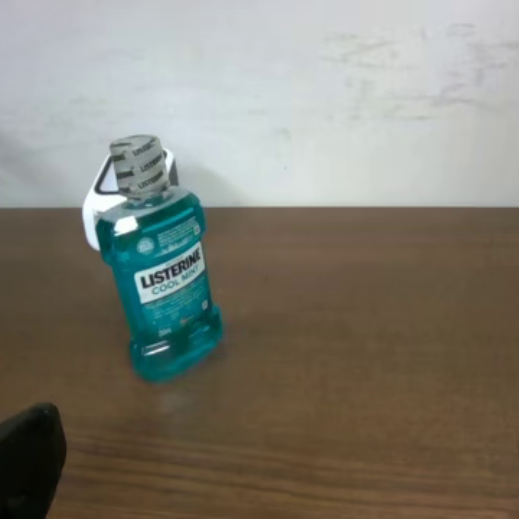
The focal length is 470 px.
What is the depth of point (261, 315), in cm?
42.2
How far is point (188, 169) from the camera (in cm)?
63.8
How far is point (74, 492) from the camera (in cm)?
27.5
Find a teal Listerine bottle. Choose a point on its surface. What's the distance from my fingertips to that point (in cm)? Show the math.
Where the fingertips would meet: at (286, 429), depth ≈ 9.5 cm
Teal Listerine bottle: at (152, 228), depth ≈ 31.5 cm
Forward = object depth - fingertip depth = 31.5 - 9.5 = 22.0 cm
Right of the fingertips ≈ -9.0 cm
Down from the fingertips ≈ -5.5 cm
Straight-line distance = sqrt(forward^2 + right^2 + down^2) = sqrt(22.0^2 + (-9.0)^2 + (-5.5)^2) = 24.4 cm
